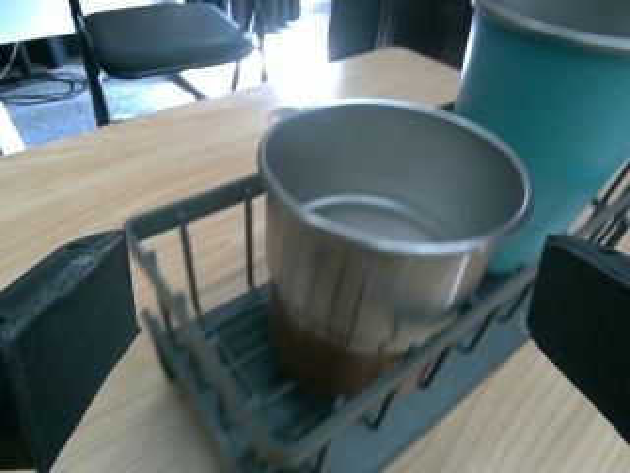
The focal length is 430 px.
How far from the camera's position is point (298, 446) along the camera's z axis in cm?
9.2

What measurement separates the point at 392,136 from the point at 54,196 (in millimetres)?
259

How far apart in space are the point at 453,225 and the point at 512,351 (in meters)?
0.10

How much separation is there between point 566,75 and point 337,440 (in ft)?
0.51

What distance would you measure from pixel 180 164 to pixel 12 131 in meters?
1.41

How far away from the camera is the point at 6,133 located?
134.4cm

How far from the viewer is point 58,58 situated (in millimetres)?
1731

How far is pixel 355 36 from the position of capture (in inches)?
54.82

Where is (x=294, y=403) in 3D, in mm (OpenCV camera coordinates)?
(-8, 66, 170)

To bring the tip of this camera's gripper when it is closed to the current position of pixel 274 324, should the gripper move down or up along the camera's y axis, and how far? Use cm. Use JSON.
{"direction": "down", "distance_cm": 2.5}

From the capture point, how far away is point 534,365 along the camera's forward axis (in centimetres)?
23.2

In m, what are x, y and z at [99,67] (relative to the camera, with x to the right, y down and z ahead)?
(-0.491, -0.383, 0.941)

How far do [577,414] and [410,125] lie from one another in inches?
6.65

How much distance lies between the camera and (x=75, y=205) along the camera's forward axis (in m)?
0.29

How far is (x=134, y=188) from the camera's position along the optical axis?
0.31 metres

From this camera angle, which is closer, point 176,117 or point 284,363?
point 284,363

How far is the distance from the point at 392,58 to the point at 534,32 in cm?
43.8

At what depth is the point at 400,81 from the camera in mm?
492

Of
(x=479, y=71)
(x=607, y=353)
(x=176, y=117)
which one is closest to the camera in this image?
(x=607, y=353)

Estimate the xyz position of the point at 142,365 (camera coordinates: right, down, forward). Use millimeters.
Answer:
(-87, 65, 210)

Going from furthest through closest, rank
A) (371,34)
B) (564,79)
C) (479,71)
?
(371,34) → (479,71) → (564,79)

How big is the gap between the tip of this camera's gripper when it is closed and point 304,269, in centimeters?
0.7

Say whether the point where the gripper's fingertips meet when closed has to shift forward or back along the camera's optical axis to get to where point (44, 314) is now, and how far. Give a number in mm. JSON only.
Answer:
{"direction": "back", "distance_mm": 53}

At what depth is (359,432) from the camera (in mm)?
179

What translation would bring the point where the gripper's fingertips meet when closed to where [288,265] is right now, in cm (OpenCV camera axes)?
(-1.1, 0.1, 0.9)

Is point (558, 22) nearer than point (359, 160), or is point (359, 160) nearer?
point (359, 160)
